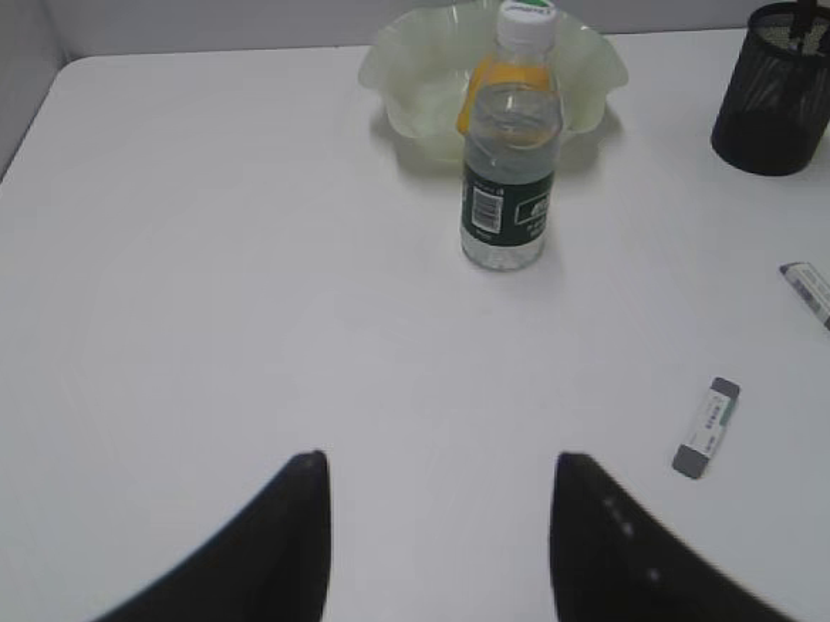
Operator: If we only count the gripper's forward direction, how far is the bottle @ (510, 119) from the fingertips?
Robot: 31.4 centimetres ahead.
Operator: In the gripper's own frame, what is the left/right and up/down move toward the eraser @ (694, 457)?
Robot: The sideways and vertical offset from the gripper's axis to the eraser @ (694, 457) is 14.1 centimetres to the right and 13.0 centimetres down.
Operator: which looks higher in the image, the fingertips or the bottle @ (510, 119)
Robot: The bottle @ (510, 119) is higher in the image.
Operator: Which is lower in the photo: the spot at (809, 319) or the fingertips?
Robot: In the photo, the fingertips appear lower than the spot at (809, 319).
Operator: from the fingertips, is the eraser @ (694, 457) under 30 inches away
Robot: yes
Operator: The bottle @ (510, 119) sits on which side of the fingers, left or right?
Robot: Right, as far as I can tell.
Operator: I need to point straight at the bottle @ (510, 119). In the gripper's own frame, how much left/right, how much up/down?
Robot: You'd move 4.5 centimetres to the right and 3.7 centimetres up.
